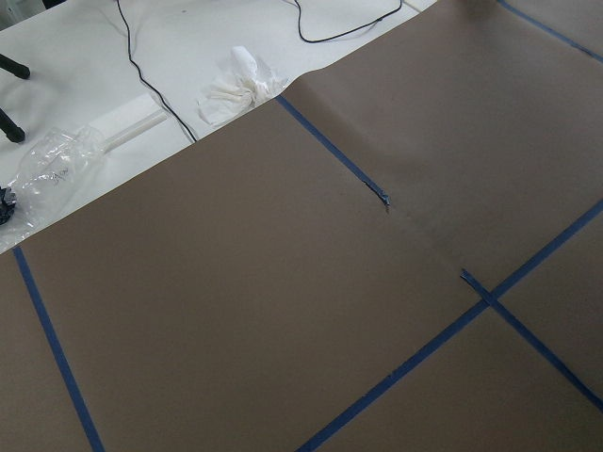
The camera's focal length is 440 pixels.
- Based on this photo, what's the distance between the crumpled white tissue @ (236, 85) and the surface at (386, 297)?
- approx 51.6 cm
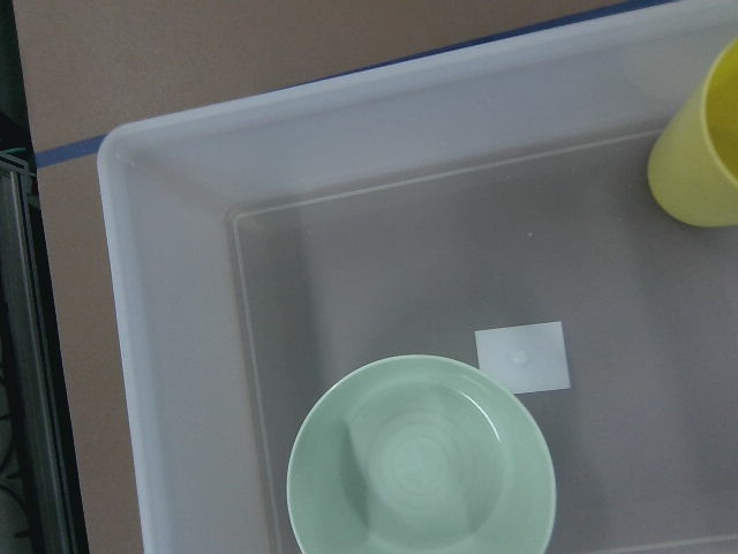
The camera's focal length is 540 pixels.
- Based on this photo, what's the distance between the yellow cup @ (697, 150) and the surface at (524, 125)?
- approx 8.2 cm
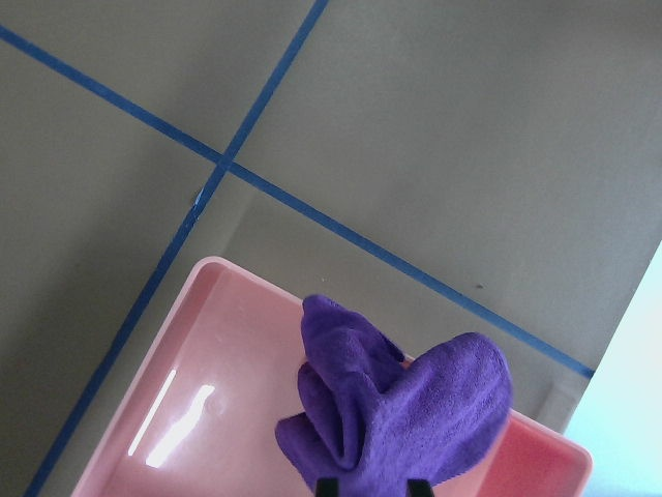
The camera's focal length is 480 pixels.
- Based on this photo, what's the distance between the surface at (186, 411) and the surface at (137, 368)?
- approx 5.6 cm
